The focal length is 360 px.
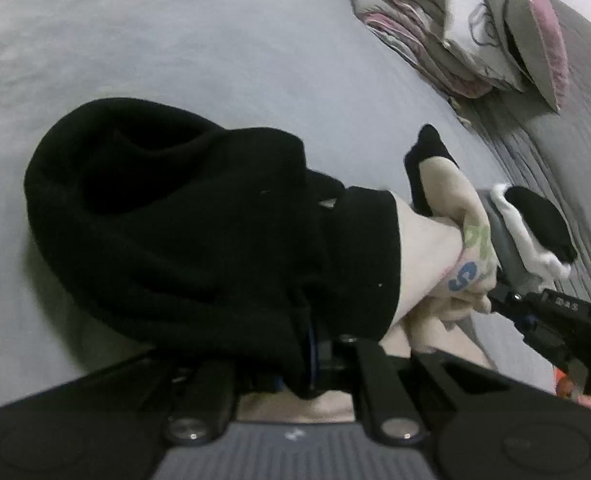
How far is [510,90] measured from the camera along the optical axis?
0.90 metres

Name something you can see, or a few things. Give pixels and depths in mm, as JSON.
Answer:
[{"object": "grey bed", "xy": [81, 18], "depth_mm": 204}]

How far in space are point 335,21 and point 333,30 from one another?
0.08 m

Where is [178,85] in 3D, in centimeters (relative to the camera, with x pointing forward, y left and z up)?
(23.8, 8.6, 11.3)

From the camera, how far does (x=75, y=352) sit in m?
0.12

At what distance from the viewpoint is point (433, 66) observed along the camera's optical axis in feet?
2.94

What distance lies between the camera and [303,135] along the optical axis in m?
0.31

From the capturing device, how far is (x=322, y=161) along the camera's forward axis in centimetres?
30.9

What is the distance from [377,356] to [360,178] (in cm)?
26.6

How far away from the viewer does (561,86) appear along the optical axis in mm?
737

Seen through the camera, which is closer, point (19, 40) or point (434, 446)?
point (434, 446)

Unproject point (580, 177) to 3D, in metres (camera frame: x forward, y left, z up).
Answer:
(0.713, -0.739, 0.161)

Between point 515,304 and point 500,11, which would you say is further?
point 500,11

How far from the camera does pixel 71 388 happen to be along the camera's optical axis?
0.213 ft

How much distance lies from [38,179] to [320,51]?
1.501 ft

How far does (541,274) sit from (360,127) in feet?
1.29

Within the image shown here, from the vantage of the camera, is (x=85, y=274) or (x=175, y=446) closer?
(x=175, y=446)

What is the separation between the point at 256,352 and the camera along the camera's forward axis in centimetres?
9.4
